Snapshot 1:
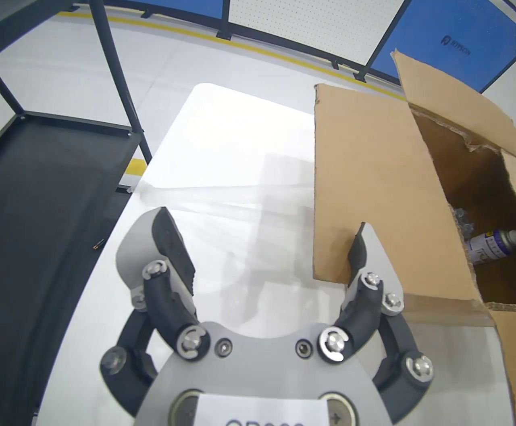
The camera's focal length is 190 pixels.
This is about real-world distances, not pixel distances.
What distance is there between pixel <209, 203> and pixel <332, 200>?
7.6 in.
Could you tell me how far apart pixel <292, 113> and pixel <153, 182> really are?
12.8 in.
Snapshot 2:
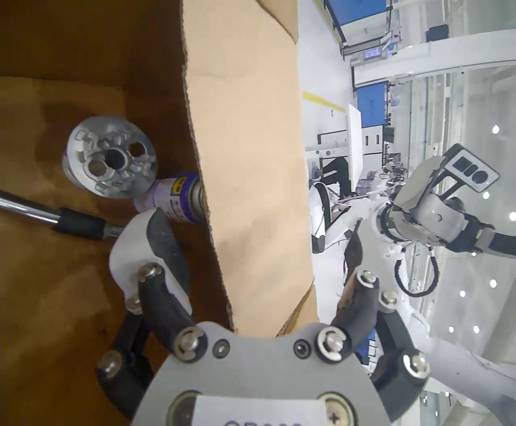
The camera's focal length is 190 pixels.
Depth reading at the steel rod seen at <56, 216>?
5.3 in.
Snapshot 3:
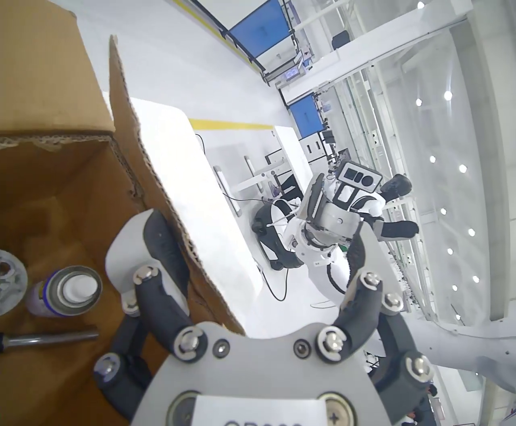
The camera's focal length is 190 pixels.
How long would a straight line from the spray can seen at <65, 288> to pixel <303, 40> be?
266.4 in.
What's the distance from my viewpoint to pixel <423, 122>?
198.2 in.
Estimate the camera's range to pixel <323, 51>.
200.5 in.
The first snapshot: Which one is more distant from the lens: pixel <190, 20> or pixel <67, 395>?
Pixel <190, 20>.
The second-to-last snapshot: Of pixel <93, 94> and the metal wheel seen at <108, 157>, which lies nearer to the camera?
The metal wheel seen at <108, 157>.
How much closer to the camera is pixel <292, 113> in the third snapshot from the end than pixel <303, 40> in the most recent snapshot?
175.9 in.
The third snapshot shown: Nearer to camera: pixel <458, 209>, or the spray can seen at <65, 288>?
The spray can seen at <65, 288>.
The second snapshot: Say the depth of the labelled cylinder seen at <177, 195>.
6.1 in.
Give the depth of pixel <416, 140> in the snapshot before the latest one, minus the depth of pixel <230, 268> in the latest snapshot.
175.7 in.
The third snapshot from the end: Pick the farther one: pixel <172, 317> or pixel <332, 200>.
Pixel <332, 200>.
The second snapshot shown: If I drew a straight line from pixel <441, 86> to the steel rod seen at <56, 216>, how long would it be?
268.3 in.
